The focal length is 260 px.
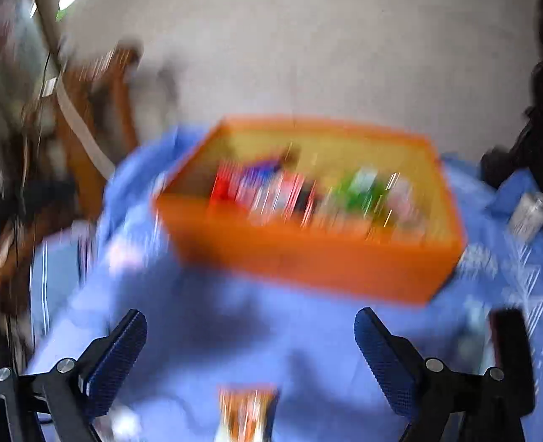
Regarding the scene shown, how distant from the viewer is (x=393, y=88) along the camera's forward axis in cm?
39.0

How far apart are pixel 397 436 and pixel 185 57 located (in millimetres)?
718

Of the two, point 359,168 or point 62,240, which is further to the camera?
point 62,240

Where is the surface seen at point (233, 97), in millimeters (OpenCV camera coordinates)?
(-79, -271, 516)

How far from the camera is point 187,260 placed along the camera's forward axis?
1.116ft

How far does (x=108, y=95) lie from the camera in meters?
0.59

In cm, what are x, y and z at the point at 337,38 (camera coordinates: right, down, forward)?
(12.1, -32.0, 36.3)

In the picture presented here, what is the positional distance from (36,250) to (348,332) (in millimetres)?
947

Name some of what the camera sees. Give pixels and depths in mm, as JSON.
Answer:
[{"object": "orange rectangular box", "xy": [304, 258], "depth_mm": 257}]

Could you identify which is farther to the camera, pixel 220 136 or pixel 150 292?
pixel 220 136

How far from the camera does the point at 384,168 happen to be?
0.39 meters

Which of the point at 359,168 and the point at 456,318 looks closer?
the point at 456,318

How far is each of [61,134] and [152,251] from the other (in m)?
0.56

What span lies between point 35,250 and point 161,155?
615 millimetres

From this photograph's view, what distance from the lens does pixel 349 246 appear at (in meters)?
0.22

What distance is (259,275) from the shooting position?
0.31 metres

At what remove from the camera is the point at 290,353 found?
253 mm

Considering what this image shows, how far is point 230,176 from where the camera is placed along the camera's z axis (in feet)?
1.06
